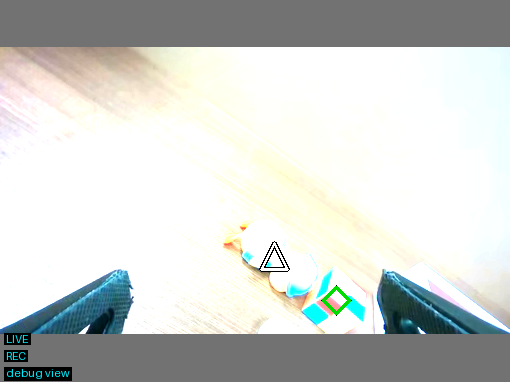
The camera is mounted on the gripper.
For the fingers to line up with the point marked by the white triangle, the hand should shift 2.3 cm to the right.
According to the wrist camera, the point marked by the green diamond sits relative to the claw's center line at 16.2 cm down.
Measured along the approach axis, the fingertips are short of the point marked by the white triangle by 17.5 cm.
